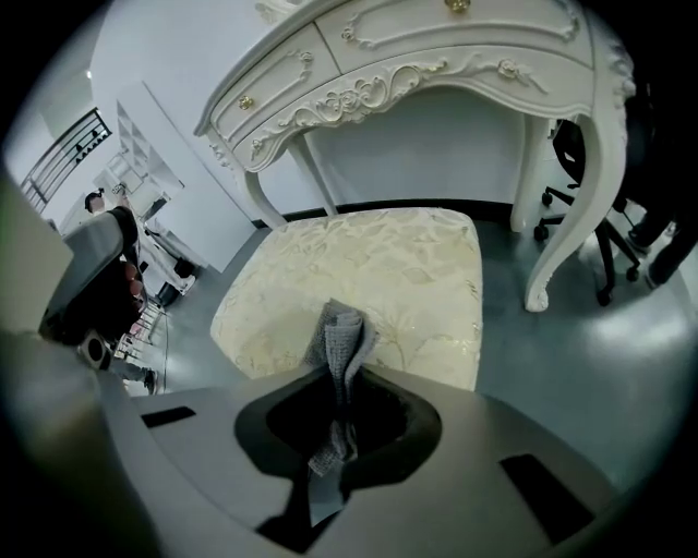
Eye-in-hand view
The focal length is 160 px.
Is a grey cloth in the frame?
yes
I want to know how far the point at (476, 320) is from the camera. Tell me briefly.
4.0 inches from the camera.
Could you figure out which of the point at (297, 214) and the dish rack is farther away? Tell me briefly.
The camera can't see the dish rack from here.
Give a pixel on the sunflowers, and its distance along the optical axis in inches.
This photo doesn't show any sunflowers.
